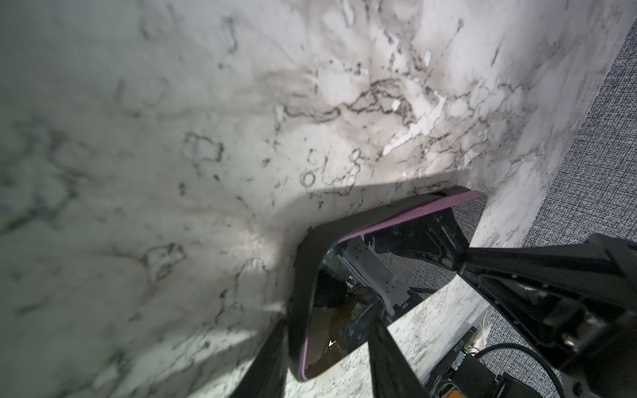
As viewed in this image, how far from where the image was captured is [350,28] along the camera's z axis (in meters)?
0.067

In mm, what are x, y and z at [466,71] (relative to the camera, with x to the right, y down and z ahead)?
(72, -64, 115)

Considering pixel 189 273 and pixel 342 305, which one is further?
pixel 342 305

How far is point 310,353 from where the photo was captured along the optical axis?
0.095m

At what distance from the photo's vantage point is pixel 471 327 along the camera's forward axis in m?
0.473

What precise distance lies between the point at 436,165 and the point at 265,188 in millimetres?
105

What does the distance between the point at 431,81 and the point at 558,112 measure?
0.307m

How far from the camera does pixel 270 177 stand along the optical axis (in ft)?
0.223

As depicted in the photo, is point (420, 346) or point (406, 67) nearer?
point (406, 67)

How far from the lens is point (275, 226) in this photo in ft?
0.246

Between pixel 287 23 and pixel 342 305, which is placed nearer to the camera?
pixel 287 23

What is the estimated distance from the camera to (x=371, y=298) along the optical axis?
11.4 cm

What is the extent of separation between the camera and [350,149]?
8.4 centimetres

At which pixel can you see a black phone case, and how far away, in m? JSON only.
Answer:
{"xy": [302, 276], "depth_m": 0.083}

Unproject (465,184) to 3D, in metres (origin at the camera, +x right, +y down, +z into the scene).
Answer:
(0.105, -0.014, 0.168)

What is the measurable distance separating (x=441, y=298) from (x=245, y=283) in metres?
0.235

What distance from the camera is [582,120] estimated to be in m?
0.436

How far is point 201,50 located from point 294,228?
5.3cm
